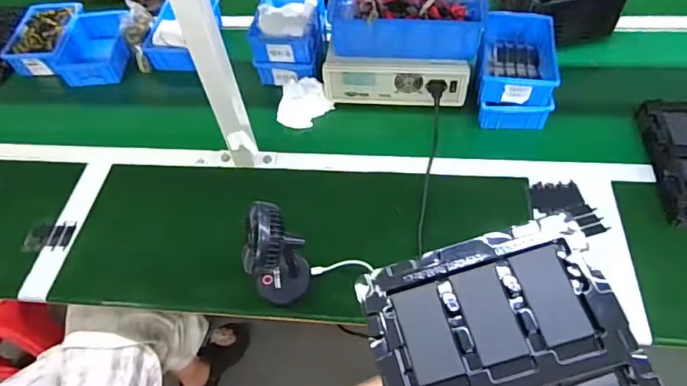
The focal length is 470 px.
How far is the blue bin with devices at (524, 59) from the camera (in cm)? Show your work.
Edge pixels: (520, 13), (520, 106)
Actual span ≈ 18.7 cm
Span in the image = 106 − 13 = 93 px
Depth = focal length × actual span / span in the image = 470 × 18.7 / 93 = 94.5 cm
